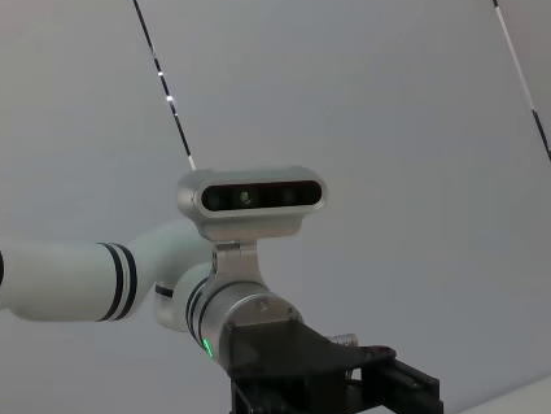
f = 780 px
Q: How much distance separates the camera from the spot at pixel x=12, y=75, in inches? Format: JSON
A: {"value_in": 33.4}
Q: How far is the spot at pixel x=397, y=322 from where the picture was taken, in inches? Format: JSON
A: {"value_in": 35.7}
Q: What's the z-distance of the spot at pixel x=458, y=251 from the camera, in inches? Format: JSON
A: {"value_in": 36.2}
